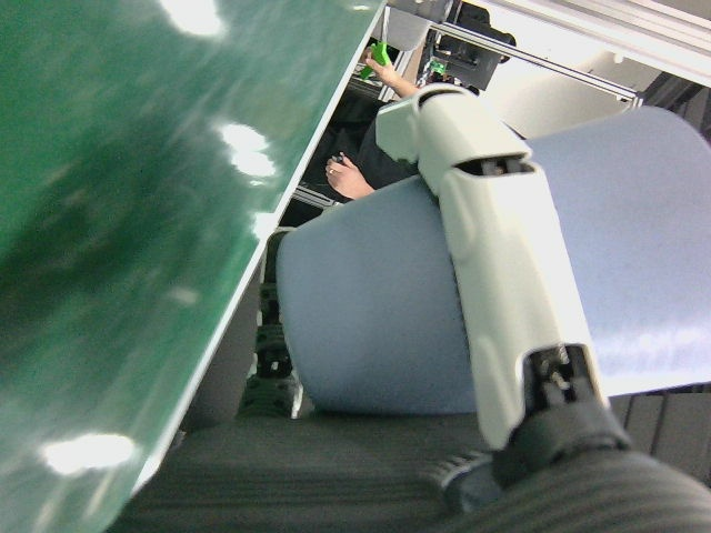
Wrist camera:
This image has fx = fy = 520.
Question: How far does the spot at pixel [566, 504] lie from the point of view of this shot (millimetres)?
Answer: 62

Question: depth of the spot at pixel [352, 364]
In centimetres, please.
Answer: 10.7

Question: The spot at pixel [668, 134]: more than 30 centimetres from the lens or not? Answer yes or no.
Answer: No

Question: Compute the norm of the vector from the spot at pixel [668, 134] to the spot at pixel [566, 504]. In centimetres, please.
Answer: 8.6

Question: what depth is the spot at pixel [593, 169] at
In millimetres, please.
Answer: 108

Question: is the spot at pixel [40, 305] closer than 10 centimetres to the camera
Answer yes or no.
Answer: No

